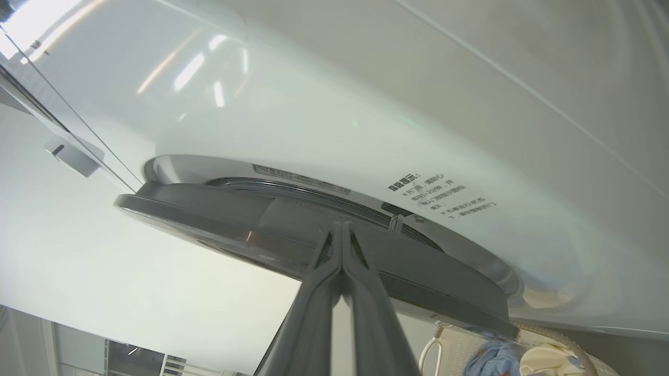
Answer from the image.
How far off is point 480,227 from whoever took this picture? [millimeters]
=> Around 153 mm.
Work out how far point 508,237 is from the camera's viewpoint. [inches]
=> Around 6.1 in.
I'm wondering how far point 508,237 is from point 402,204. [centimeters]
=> Around 6.8 cm.
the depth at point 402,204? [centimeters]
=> Around 15.6 cm.
